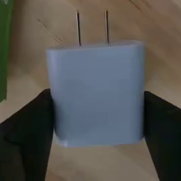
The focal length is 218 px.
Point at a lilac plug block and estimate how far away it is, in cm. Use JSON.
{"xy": [95, 90], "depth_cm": 9.2}
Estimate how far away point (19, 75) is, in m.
0.117
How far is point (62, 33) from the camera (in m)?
0.115
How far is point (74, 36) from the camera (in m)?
0.115
